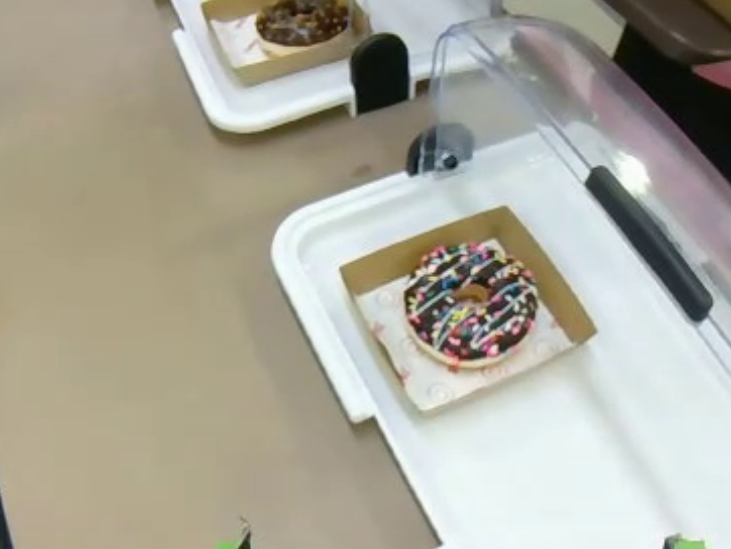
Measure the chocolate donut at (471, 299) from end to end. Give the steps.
Physical span ≈ 9.1 cm
Edges: (412, 272), (525, 335)
Span in pixels = √((525 - 412)² + (335 - 272)²) = 129 px
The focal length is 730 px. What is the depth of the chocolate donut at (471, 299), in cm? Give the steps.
Depth = focal length × physical span / span in pixels = 730 × 9.1 / 129 = 51.5 cm
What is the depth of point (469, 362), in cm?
49.2
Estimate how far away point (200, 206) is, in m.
0.58
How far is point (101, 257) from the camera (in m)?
0.55
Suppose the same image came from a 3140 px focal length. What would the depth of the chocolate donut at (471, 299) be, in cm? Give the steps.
Depth = focal length × physical span / span in pixels = 3140 × 9.1 / 129 = 221.5 cm
